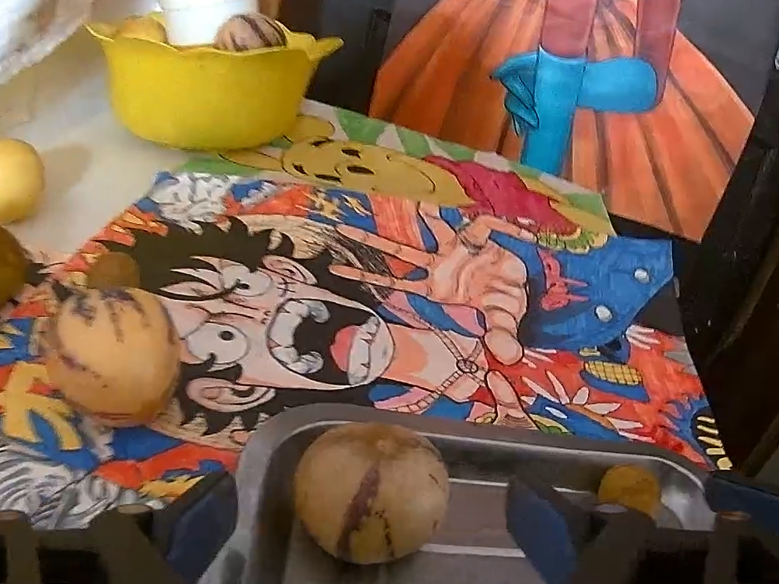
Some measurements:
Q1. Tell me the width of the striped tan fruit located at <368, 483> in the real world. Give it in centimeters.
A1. It's about 4.8 centimeters across.

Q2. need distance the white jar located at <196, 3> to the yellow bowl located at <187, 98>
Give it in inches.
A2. Approximately 3.0 inches.

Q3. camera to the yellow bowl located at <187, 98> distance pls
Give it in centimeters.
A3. 39.2 centimeters or so.

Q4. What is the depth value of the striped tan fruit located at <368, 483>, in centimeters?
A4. Roughly 16.5 centimeters from the viewpoint.

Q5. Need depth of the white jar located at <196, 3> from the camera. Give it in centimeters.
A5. That's 37.1 centimeters.

